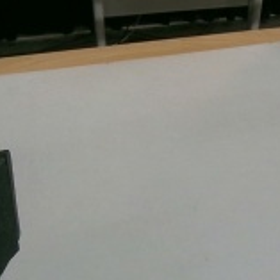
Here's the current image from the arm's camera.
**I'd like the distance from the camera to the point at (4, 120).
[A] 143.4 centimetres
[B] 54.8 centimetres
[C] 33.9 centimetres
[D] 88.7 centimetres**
C

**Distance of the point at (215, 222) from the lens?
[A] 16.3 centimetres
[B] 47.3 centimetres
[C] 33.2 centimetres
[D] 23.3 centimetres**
D

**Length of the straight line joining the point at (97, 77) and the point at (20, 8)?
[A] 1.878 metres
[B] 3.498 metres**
A

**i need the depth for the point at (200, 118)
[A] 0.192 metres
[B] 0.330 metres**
B

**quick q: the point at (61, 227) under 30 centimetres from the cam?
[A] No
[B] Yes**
B

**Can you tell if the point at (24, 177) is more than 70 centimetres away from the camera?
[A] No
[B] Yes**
A

